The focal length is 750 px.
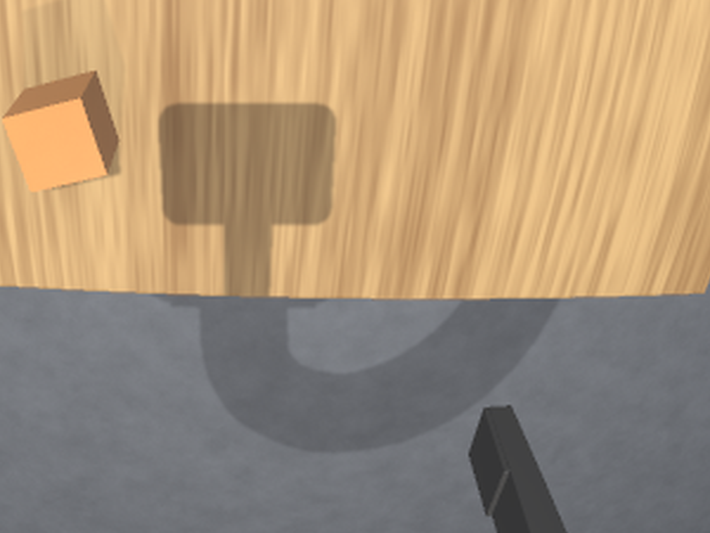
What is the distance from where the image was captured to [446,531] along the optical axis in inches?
62.91

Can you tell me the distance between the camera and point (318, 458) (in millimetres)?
1406

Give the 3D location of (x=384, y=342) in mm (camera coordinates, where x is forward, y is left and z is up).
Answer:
(1263, -51, -128)

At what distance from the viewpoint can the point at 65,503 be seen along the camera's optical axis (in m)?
1.416

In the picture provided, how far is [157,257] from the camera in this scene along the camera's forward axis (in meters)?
0.258

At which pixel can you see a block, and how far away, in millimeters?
(62, 131), 202 millimeters

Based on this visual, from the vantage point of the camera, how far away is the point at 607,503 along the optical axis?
1.635 m

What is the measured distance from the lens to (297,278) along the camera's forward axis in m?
0.271

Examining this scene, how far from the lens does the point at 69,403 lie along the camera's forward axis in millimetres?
1262

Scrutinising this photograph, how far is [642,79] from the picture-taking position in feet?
0.807
